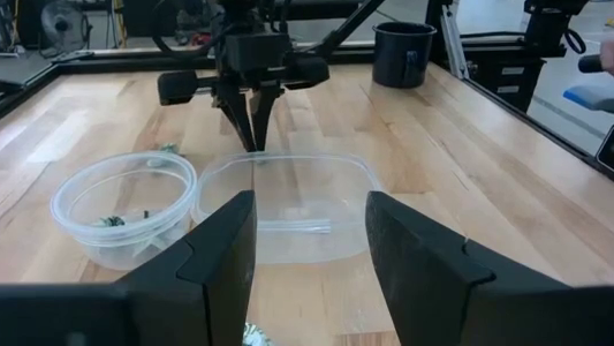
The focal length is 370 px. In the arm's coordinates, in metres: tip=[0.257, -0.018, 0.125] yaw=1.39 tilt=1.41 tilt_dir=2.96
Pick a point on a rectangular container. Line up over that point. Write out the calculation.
Rectangular container: at (293, 202)
Going straight down, the gripper lands: below the picture
Error right in the picture ≈ 0.005 m
Error up in the picture ≈ 0.230 m
Picture right, in the arm's axes = (cos(yaw), sin(yaw)) = (cos(1.39), sin(1.39)) = (0.180, 0.984)
Picture up, in the arm's axes = (-sin(yaw), cos(yaw)) = (-0.984, 0.180)
Move = error right × picture right + error up × picture up = 0.005 × (0.180, 0.984) + 0.230 × (-0.984, 0.180) = (-0.225, 0.046) m
Goal = tip + move = (0.257, -0.018) + (-0.225, 0.046) = (0.032, 0.028) m
Length of the move = √((-0.225)² + 0.046²) = 0.230 m
Lined up already (within 0.02 m)? 0.230 ≥ 0.02, so no
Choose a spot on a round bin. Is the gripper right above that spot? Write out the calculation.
Round bin: at (127, 202)
Going straight down, the gripper lands: below the picture
Error right in the picture ≈ -0.175 m
Error up in the picture ≈ 0.233 m
Picture right, in the arm's axes = (cos(yaw), sin(yaw)) = (cos(1.39), sin(1.39)) = (0.180, 0.984)
Picture up, in the arm's axes = (-sin(yaw), cos(yaw)) = (-0.984, 0.180)
Move = error right × picture right + error up × picture up = -0.175 × (0.180, 0.984) + 0.233 × (-0.984, 0.180) = (-0.261, -0.130) m
Goal = tip + move = (0.257, -0.018) + (-0.261, -0.130) = (-0.004, -0.148) m
Length of the move = √((-0.261)² + (-0.130)²) = 0.292 m
Lined up (within 0.02 m)? 0.292 ≥ 0.02, so no
